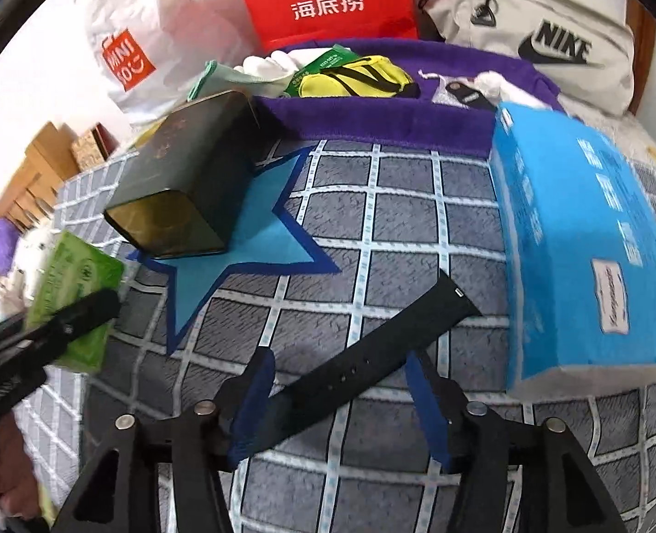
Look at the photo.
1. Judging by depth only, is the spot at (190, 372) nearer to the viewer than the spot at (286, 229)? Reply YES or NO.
YES
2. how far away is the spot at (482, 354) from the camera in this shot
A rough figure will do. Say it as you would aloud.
Eleven centimetres
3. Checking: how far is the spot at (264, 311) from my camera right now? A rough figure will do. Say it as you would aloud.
Fourteen centimetres
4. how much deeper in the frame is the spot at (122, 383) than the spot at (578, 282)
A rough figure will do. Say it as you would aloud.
Seven centimetres
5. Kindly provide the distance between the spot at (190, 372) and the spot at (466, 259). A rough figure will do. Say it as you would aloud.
Sixteen centimetres
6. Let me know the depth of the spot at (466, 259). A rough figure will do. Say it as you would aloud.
Fourteen centimetres
